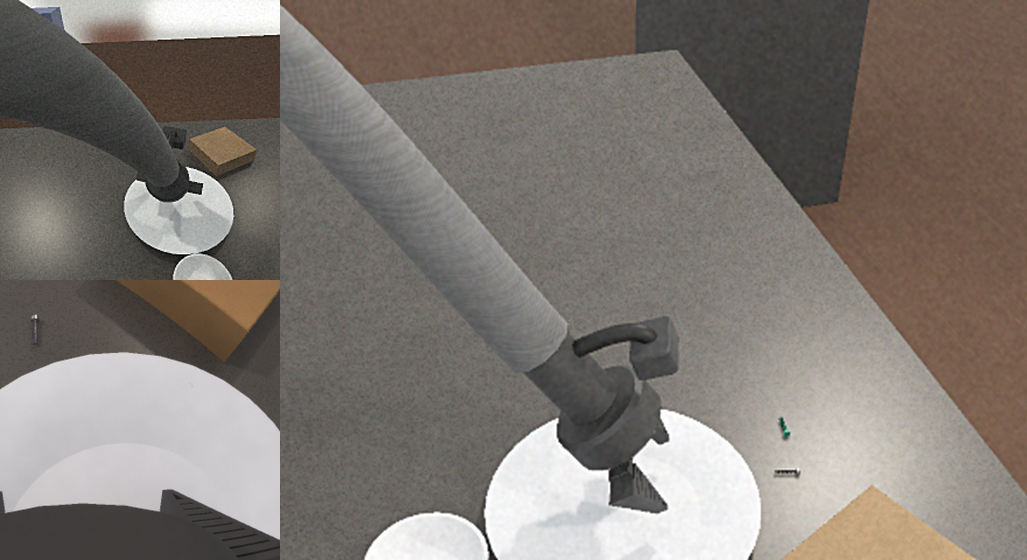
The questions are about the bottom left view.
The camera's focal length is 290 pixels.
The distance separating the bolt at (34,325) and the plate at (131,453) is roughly 10 cm.
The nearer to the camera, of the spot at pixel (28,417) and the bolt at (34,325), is the spot at pixel (28,417).
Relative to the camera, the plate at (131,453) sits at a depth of 16 cm.
